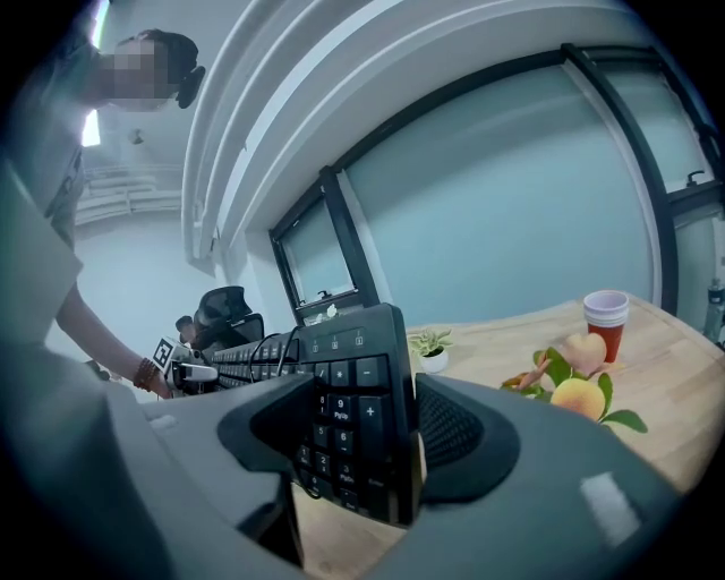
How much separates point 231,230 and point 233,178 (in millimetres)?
667

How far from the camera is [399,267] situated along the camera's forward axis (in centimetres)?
97.5

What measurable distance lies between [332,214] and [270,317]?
40.93 inches

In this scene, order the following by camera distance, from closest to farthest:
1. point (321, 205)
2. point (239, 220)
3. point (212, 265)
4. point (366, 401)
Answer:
point (366, 401), point (321, 205), point (239, 220), point (212, 265)

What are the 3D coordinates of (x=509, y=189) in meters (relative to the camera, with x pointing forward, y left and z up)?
(0.548, -0.638, 0.434)

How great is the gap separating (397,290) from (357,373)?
0.942m

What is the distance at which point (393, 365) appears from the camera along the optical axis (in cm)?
9.4

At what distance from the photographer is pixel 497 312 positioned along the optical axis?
27.65 inches

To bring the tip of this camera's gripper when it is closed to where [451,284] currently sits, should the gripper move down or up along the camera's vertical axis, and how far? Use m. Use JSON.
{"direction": "up", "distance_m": 0.075}

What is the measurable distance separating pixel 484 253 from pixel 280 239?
5.369 ft

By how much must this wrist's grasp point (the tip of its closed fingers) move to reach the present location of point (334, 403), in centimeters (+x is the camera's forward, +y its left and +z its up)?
(-0.8, 1.1, -2.1)

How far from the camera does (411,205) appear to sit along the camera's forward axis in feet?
2.750

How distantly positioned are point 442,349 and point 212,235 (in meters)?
2.104

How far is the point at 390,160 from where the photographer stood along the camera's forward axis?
0.830 metres

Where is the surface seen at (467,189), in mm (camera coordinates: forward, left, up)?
(659, -485, 463)

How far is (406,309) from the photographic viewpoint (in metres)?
1.011

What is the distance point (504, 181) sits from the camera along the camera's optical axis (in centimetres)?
55.0

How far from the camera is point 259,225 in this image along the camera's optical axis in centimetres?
139.2

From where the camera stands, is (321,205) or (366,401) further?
(321,205)

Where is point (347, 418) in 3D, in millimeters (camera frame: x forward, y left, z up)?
(92, 10, -81)

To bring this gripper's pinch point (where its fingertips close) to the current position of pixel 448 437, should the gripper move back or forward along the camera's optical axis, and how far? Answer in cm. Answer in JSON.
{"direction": "back", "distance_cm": 4.2}

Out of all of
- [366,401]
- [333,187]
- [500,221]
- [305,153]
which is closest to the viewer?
[366,401]

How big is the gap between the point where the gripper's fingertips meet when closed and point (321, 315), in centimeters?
137.2

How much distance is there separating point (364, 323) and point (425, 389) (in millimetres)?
55

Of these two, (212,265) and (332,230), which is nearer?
(332,230)

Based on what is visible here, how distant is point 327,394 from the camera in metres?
0.102
